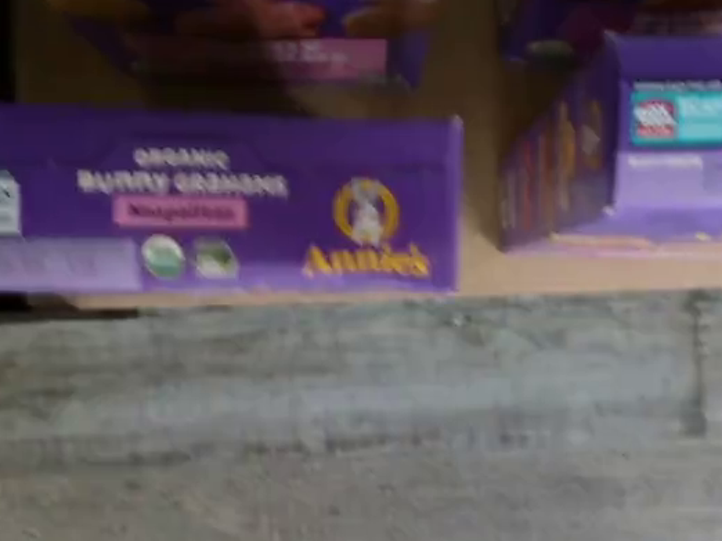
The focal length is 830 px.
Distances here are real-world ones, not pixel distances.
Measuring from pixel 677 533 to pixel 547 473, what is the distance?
0.08m

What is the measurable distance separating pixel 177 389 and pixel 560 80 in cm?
27.0

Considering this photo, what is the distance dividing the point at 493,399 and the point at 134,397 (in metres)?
0.21

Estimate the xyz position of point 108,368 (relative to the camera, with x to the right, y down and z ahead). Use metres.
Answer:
(-0.144, 0.056, 0.485)

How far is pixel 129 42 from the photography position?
0.34m

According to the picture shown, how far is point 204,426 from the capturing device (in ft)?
1.58

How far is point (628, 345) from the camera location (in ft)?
1.56

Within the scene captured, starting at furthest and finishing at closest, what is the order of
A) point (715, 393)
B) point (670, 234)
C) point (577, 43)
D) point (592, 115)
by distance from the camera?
1. point (715, 393)
2. point (577, 43)
3. point (670, 234)
4. point (592, 115)

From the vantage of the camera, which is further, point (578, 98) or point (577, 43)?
point (577, 43)

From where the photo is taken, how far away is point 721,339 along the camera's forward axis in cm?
47.4

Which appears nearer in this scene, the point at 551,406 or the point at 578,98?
the point at 578,98

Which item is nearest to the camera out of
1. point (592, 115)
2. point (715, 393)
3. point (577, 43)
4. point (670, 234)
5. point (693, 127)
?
point (693, 127)

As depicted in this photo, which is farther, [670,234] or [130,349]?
[130,349]

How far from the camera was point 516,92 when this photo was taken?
410 millimetres

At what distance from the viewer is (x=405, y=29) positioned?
0.31 m

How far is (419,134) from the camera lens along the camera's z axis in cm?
21.0

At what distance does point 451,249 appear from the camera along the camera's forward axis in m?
0.21

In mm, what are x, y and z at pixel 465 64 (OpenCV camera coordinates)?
(51, -101, 411)

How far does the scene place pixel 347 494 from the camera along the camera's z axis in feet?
1.56

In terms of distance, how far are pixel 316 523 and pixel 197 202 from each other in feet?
1.02

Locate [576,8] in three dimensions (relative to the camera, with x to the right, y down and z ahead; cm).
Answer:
(8.5, -10.4, 33.2)

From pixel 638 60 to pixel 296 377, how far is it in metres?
0.31

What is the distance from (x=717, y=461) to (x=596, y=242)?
0.773 ft
